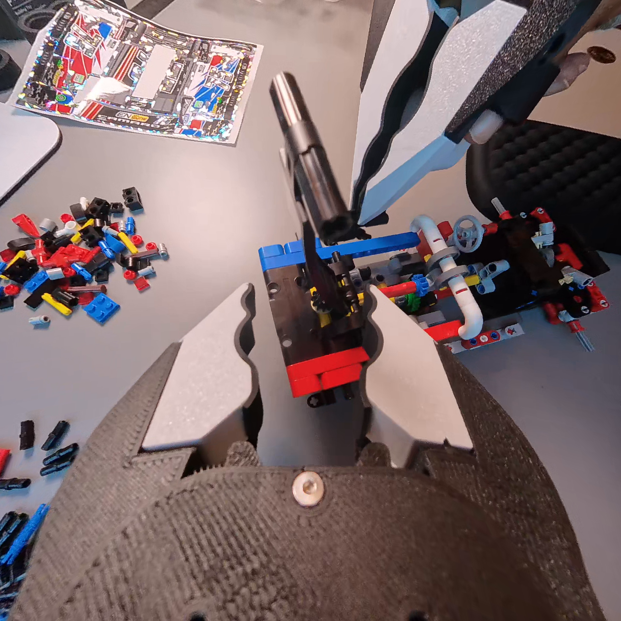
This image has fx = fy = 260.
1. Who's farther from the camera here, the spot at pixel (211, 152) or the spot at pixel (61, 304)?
spot at pixel (211, 152)
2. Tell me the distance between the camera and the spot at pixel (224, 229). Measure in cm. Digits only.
21.5
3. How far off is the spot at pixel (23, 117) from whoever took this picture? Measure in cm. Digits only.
23.8
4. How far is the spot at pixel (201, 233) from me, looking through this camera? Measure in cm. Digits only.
21.3
